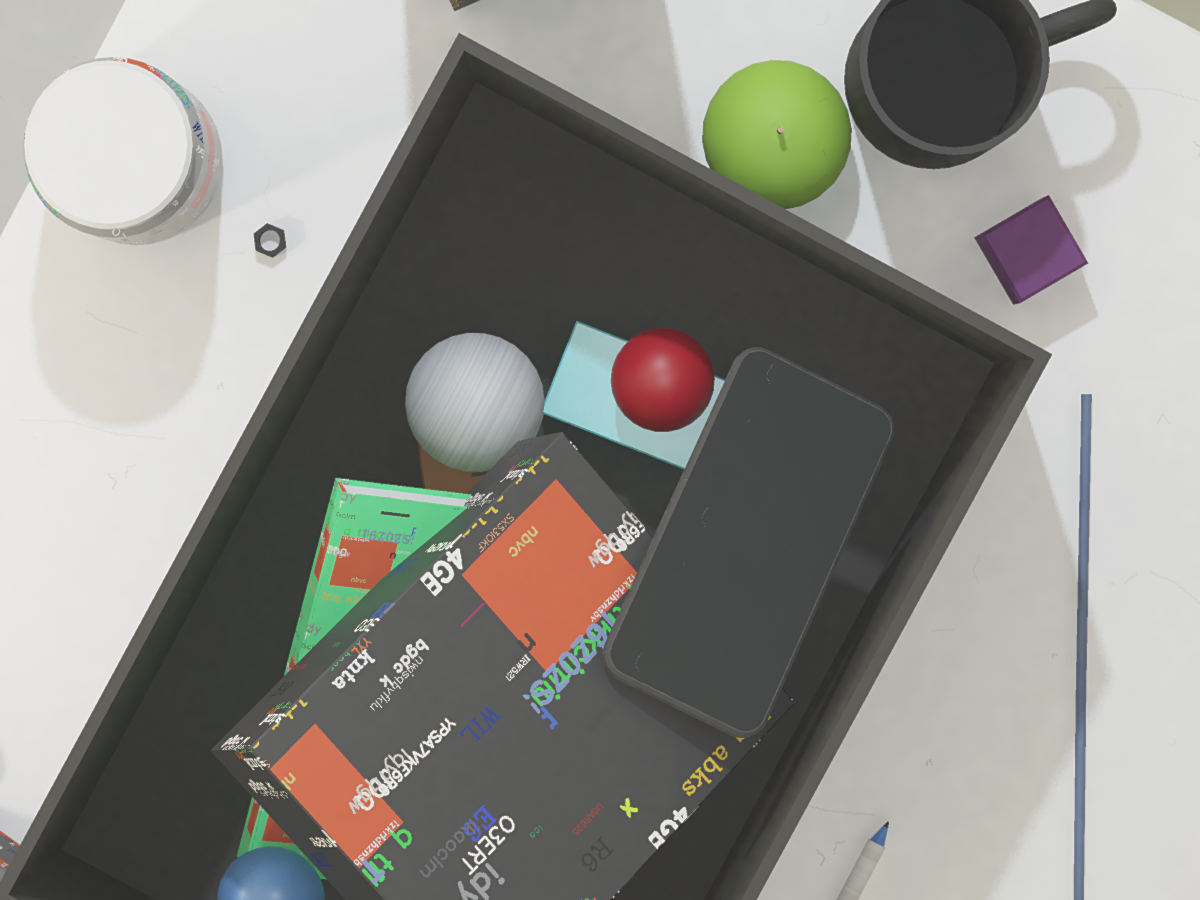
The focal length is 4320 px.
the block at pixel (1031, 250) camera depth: 5.9 ft
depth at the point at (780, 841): 5.5 ft
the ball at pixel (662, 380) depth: 5.8 ft
